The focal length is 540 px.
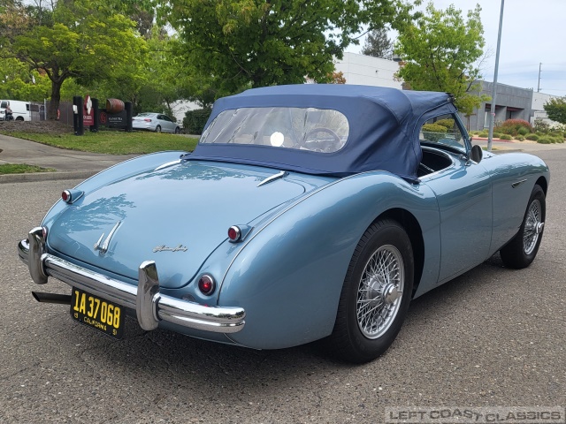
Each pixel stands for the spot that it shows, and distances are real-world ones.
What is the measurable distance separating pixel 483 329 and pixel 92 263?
2.35m

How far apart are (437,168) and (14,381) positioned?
9.72 feet

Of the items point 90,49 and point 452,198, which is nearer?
point 452,198

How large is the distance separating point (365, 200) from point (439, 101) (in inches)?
57.3

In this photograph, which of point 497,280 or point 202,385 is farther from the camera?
point 497,280

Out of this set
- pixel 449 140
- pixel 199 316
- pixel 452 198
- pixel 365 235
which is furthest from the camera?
pixel 449 140

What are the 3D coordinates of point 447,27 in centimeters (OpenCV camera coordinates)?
(764, -858, 2511)

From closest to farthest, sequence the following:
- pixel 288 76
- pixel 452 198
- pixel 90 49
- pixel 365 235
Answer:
pixel 365 235 < pixel 452 198 < pixel 288 76 < pixel 90 49

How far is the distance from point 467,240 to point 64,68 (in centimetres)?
2175

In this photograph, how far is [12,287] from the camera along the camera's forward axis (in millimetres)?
3859

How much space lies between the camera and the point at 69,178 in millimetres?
10570

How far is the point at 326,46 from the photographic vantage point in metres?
15.9

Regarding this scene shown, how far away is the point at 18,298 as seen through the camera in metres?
3.66

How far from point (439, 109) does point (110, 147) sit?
577 inches

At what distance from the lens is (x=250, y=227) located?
7.91ft

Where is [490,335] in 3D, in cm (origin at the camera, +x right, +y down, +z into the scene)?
(126, 75, 328)

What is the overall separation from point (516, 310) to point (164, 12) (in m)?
14.0

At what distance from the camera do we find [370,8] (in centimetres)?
1561

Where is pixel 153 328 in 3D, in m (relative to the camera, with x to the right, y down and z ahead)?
(-0.56, 0.51, 2.35)

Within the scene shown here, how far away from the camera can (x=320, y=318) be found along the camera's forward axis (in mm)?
2484

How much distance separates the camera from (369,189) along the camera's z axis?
2.72 metres

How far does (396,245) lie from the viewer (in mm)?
2900
